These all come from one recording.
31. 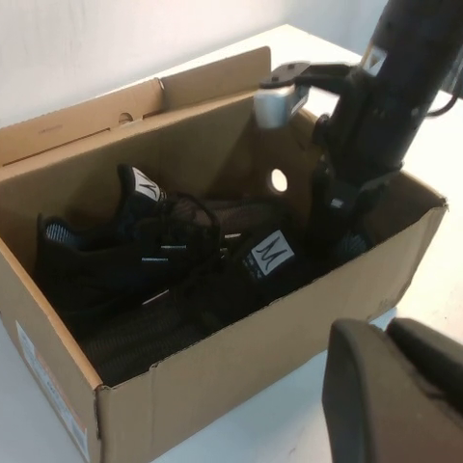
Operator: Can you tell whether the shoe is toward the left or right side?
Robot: left
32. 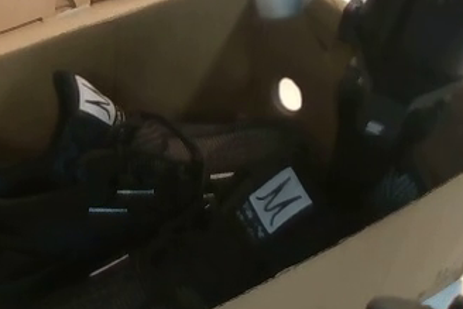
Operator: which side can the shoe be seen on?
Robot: left
